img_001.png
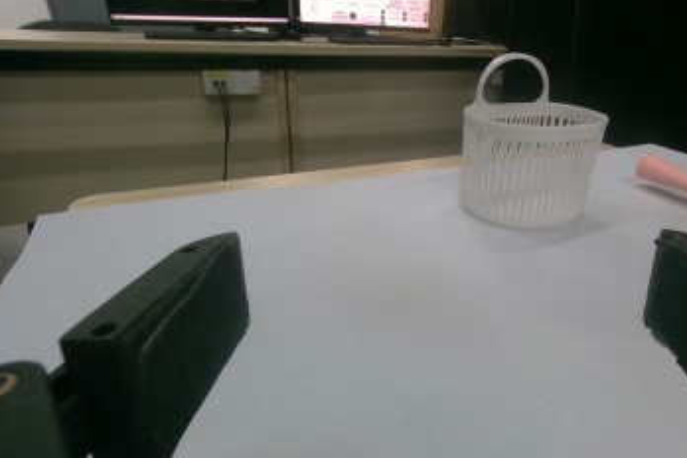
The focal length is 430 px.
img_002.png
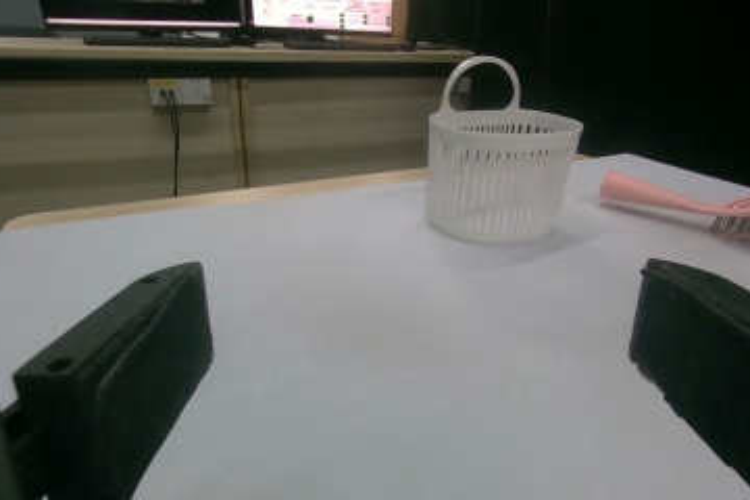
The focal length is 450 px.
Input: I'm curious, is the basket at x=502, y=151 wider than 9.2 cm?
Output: Yes
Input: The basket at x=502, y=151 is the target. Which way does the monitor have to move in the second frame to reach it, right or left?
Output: Right
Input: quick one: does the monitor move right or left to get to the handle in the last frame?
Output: Right
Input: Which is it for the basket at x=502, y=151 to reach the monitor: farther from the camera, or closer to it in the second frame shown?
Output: Farther
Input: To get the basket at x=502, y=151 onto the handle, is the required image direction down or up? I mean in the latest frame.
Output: Up
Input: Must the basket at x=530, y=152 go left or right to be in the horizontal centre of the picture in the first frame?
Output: Left
